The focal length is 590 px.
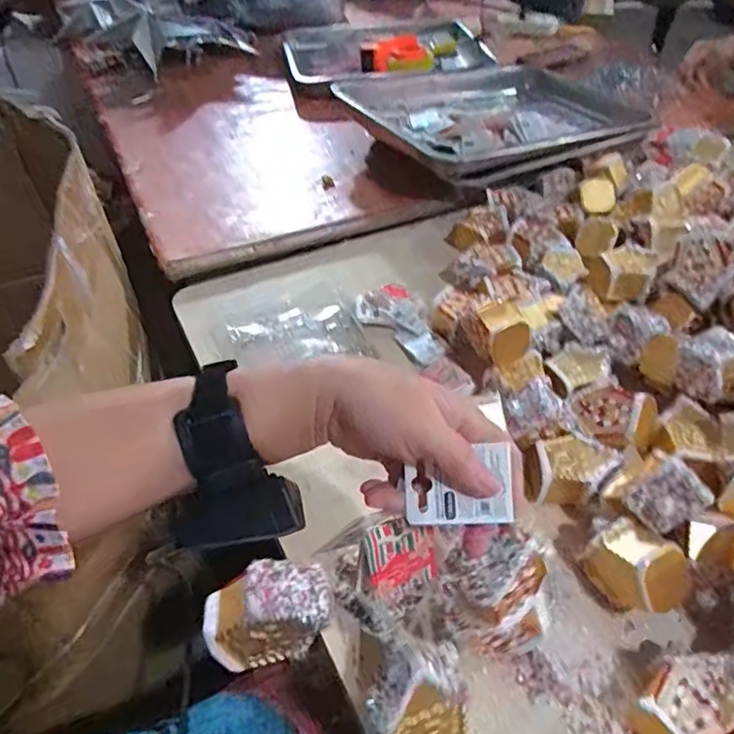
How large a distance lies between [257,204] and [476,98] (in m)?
0.513

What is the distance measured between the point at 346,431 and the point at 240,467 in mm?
64

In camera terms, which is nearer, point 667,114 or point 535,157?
point 535,157

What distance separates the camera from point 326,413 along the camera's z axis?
0.330 meters

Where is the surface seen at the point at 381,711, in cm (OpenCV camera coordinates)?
(1.0, 23.2, 40.0)

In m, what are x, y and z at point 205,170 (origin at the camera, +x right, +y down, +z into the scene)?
(-0.271, -0.329, 0.994)

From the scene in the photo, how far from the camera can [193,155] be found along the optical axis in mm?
998

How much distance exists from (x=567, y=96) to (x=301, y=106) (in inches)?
20.73

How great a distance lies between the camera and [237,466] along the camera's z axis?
13.30 inches

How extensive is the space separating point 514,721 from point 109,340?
496mm

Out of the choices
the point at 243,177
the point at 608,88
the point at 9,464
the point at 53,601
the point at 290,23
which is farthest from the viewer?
the point at 290,23

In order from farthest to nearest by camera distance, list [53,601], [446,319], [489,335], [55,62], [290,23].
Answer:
1. [55,62]
2. [290,23]
3. [446,319]
4. [489,335]
5. [53,601]

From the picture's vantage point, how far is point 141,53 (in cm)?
120.7

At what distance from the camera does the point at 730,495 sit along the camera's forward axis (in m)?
0.508

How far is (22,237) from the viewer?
0.956 meters

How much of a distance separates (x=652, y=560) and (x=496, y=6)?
1459 millimetres

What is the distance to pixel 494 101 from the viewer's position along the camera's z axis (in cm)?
114.7

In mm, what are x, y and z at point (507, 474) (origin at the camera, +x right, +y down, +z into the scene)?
(80, 61, 338)

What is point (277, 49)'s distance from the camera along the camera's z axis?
1383mm

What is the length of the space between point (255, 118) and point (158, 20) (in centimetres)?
38.9

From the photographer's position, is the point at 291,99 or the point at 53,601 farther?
the point at 291,99

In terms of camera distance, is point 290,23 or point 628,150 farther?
point 290,23

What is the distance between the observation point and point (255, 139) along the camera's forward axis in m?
1.061
